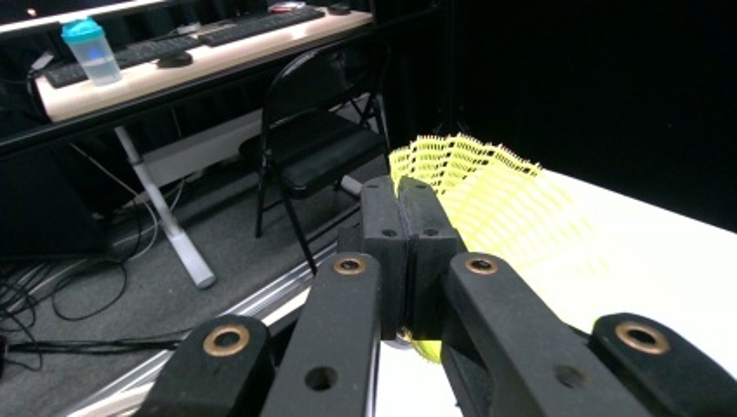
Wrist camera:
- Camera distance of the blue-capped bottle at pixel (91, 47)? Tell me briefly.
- It's roughly 0.9 meters from the lens.
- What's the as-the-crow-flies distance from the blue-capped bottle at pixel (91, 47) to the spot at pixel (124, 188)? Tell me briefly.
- My estimate is 0.9 meters.
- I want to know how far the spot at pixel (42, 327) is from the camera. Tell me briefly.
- It's 1.3 meters away.
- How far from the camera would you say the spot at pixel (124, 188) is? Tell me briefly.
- The camera is 1.6 meters from the spot at pixel (124, 188).
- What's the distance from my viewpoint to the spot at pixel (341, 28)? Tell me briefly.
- Looks like 1.2 meters.
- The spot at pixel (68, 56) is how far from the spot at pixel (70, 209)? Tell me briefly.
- Straight line: 0.5 meters.
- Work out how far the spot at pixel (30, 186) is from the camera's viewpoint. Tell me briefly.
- Maybe 1.2 meters.
